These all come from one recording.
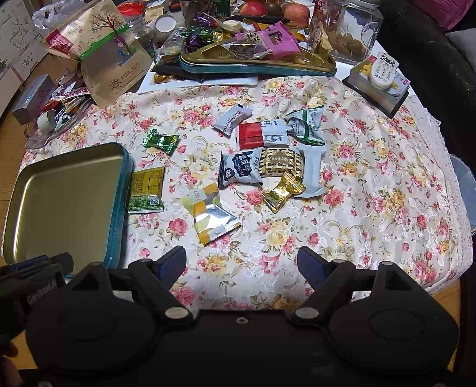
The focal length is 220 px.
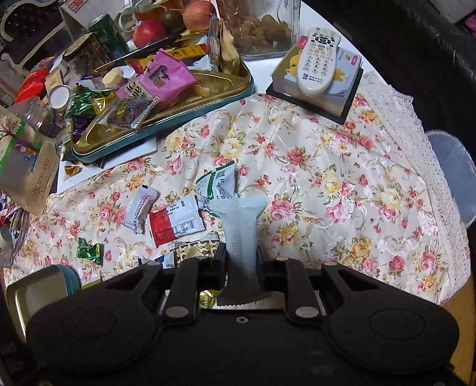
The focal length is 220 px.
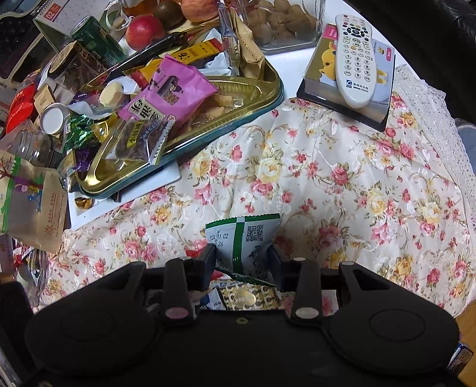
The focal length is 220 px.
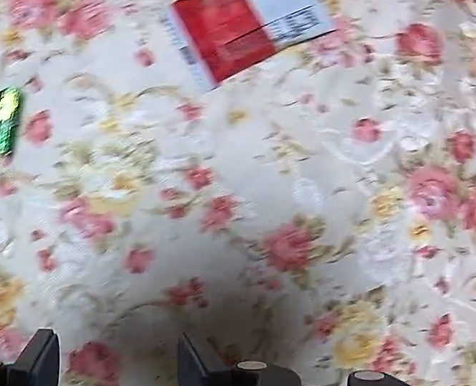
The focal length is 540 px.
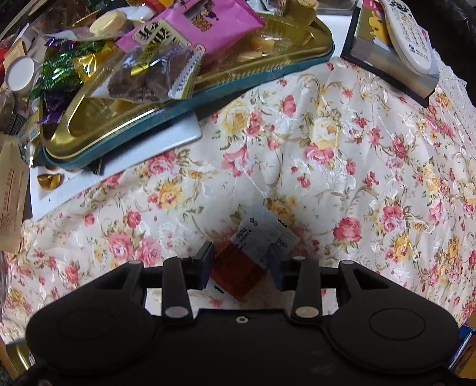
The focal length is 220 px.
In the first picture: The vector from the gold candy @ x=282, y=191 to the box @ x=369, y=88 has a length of 29.7 centimetres.
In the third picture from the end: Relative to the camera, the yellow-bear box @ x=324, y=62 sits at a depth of 23.6 centimetres.
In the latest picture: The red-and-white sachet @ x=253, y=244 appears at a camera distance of 17.4 centimetres.
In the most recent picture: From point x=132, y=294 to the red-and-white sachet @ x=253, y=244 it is 12.1 centimetres.
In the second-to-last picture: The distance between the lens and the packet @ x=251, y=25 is 25.4 centimetres.
